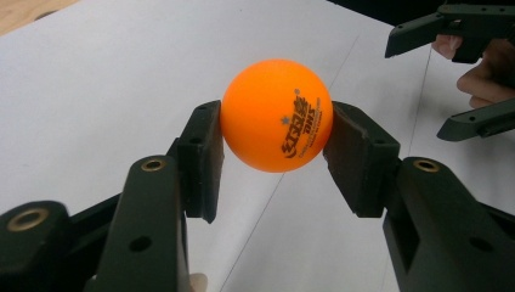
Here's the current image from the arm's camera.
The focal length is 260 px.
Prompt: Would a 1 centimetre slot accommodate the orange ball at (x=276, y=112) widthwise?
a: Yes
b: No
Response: b

